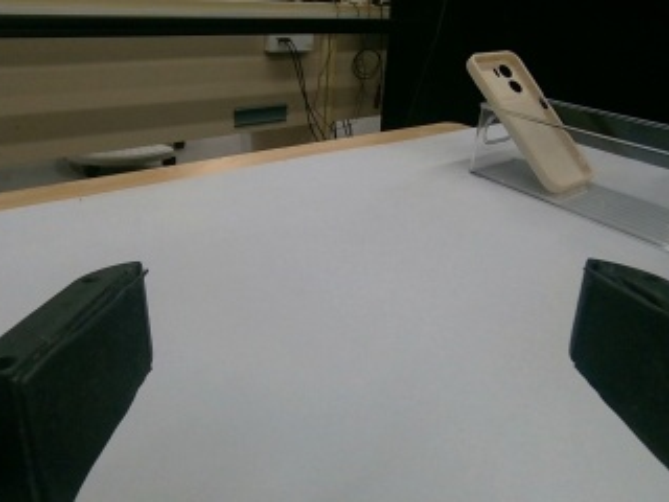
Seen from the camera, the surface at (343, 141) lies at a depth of 62.3 cm.
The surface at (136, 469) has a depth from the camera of 17.3 cm.
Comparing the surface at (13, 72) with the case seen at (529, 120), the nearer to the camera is the case seen at (529, 120).
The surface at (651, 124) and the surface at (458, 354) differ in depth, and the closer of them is the surface at (458, 354).
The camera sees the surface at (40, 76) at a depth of 116.6 cm.
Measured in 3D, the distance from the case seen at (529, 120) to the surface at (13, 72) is 126.6 cm.
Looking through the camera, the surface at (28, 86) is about 116.0 cm away.
